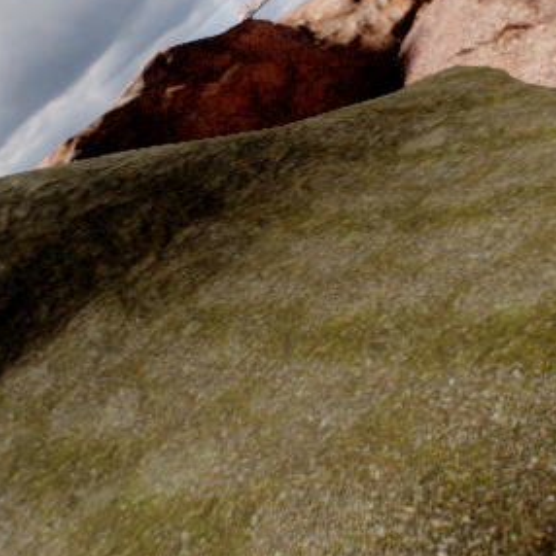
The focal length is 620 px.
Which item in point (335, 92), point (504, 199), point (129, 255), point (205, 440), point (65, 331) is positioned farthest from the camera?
point (335, 92)

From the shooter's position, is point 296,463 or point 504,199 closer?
point 296,463

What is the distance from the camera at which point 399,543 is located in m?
4.30

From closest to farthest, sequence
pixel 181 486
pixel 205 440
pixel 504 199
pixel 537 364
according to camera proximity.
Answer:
1. pixel 537 364
2. pixel 181 486
3. pixel 205 440
4. pixel 504 199

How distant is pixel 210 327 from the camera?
1082 cm

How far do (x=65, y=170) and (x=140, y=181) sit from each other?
12.8ft

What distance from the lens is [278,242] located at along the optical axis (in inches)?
501

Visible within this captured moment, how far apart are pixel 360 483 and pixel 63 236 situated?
1136 centimetres

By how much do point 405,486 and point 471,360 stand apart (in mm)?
1596

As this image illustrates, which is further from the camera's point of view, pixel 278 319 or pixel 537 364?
pixel 278 319

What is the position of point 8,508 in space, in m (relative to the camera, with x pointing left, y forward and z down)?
(3.53, 9.31, 2.91)

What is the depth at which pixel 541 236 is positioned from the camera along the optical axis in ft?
24.2

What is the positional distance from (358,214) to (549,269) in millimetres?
5982

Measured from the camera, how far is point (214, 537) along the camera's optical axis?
608 centimetres

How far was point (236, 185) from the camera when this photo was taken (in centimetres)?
1527

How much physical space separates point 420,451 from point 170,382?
5545 millimetres

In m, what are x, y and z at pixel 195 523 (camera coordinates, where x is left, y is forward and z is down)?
(0.74, 6.50, 2.22)

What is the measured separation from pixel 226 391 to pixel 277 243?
450cm

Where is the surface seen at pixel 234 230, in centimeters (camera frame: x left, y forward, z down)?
(92, 1367, -114)

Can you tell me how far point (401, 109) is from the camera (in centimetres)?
1755

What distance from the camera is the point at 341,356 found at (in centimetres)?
778

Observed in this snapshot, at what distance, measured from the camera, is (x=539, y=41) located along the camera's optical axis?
49.2ft

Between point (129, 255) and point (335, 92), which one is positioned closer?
point (129, 255)
